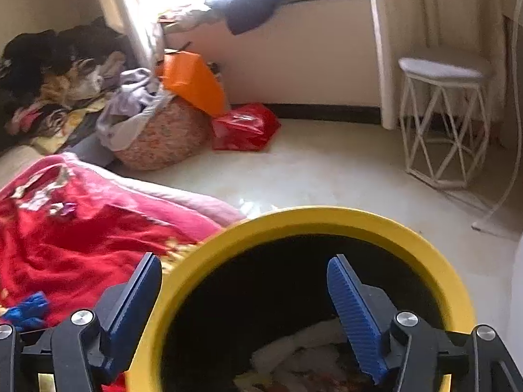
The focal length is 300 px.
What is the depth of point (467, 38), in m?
0.778
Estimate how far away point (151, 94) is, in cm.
150.0
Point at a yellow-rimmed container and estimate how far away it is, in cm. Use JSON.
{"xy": [253, 284], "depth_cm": 30.5}
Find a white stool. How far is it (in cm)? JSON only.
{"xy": [456, 76], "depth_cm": 65.1}
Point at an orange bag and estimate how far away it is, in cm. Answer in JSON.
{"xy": [189, 78], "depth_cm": 146.7}
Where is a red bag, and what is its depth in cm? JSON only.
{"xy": [245, 128], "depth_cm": 149.0}
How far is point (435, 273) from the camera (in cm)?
19.4
